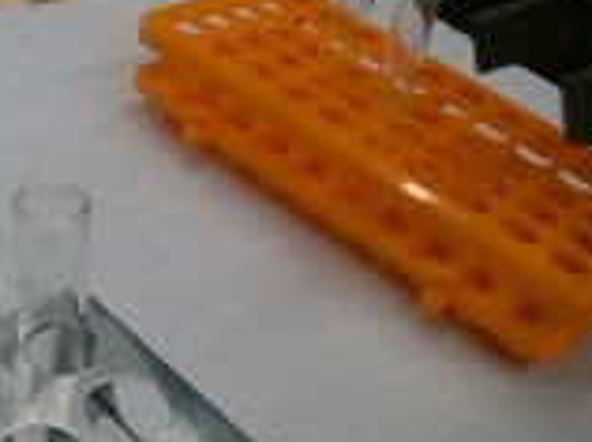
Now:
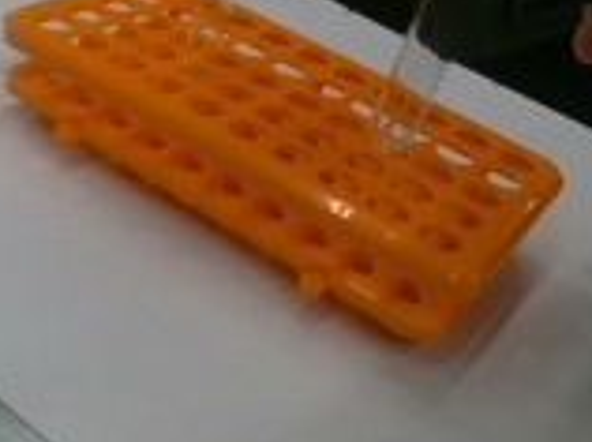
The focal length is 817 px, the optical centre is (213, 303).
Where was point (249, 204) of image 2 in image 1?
[371, 214]
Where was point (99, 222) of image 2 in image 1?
[223, 223]
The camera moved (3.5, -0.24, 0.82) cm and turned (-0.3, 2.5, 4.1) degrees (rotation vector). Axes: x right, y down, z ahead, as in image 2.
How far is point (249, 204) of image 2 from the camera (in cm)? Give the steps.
Match in image 1: (371, 214)
Lens distortion: small
With the camera's turn undone = (371, 214) rotated by (0.3, -2.5, -4.1) degrees = (328, 201)
Parallax in x = 328 - 249 = 79 px
Pixels from centre = 328 - 213 = 115 px
Depth = (focal length * move right - pixels from centre * move ahead) / parallax = (817 * 3.5 - 115 * 0.82) / 79 = (2859.5 - 94.3) / 79 = 2765.2 / 79 = 35.0 cm
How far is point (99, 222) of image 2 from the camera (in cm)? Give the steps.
Match in image 1: (223, 223)
Lens distortion: small
With the camera's turn undone = (223, 223) rotated by (0.3, -2.5, -4.1) degrees = (181, 219)
Parallax in x = 181 - 99 = 82 px
Pixels from centre = 181 - 213 = -32 px
Depth = (focal length * move right - pixels from centre * move ahead) / parallax = (817 * 3.5 - (-32) * 0.82) / 82 = (2859.5 - (-26.24)) / 82 = 2885.74 / 82 = 35.2 cm
